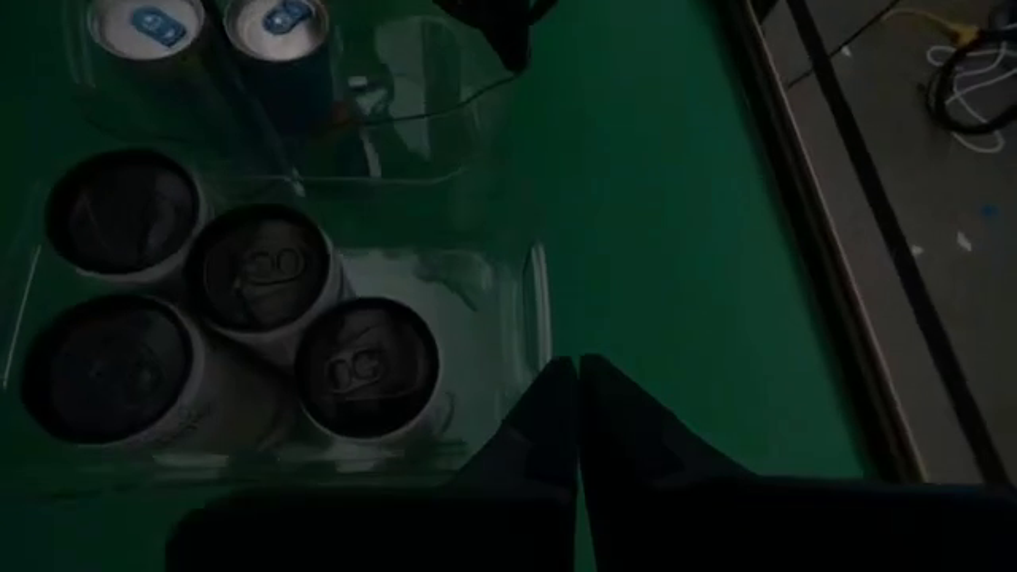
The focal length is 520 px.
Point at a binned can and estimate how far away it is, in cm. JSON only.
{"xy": [124, 205], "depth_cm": 20.5}
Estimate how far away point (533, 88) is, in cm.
44.8
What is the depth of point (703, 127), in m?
0.46
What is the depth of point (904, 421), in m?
0.38
